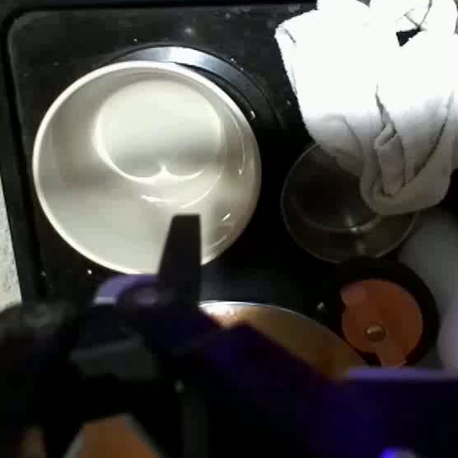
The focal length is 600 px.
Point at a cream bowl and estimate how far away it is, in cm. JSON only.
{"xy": [146, 160], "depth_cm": 48.5}
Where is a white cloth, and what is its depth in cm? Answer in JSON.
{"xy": [409, 77], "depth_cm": 40.3}
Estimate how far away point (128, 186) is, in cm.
48.7
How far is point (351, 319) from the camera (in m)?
0.388
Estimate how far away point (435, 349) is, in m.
0.399
